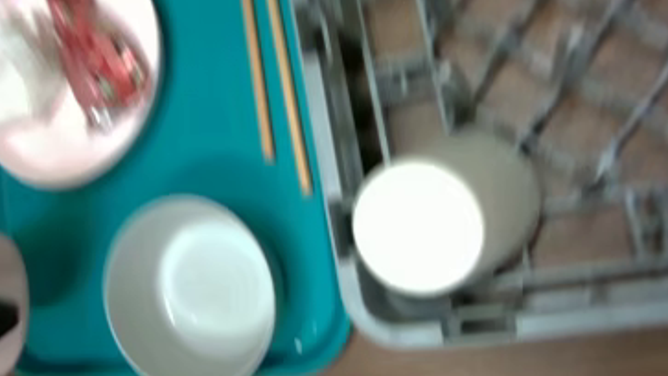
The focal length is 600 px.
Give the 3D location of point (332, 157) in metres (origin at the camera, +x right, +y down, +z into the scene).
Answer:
(-0.002, -0.014, 0.272)

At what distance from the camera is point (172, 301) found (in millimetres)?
403

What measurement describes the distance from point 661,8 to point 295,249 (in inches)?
9.31

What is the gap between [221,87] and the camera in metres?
0.404

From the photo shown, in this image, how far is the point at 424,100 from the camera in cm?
36.0

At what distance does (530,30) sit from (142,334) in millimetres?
298

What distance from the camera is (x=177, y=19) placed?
417 mm

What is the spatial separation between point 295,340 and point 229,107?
0.524 ft

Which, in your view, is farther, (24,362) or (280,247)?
(24,362)

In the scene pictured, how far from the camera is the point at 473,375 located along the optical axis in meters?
0.349

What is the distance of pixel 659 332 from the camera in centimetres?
32.3

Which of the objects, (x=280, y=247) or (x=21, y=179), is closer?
(x=280, y=247)

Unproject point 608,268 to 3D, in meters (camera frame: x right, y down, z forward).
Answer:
(0.135, 0.040, 0.317)

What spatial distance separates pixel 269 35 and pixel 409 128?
0.369 ft

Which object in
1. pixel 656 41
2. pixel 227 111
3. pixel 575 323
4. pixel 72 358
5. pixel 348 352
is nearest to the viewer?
pixel 575 323

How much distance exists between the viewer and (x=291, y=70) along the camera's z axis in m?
0.388

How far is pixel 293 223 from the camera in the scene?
0.383m

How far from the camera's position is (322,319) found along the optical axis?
375 millimetres

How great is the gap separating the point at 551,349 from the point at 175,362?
0.224 m

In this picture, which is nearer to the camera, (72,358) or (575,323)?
(575,323)

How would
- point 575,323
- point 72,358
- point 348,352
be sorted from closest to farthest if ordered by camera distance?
point 575,323 < point 348,352 < point 72,358

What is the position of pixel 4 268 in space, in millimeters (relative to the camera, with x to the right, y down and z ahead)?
(-208, 51, 352)

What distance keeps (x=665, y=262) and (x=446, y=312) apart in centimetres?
11.4
